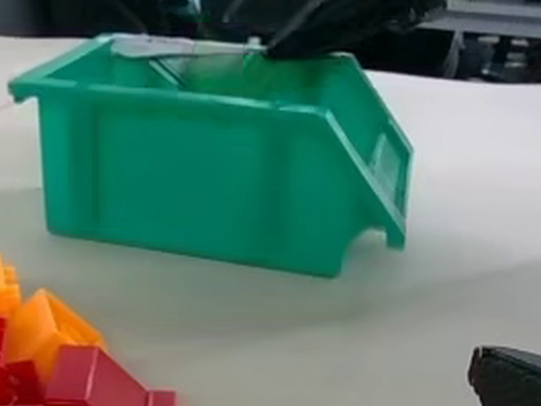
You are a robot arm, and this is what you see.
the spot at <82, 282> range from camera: 36 cm
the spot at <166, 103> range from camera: 36 cm
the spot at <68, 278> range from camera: 37 cm
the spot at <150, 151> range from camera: 38 cm
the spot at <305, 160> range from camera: 36 cm
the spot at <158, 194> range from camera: 39 cm
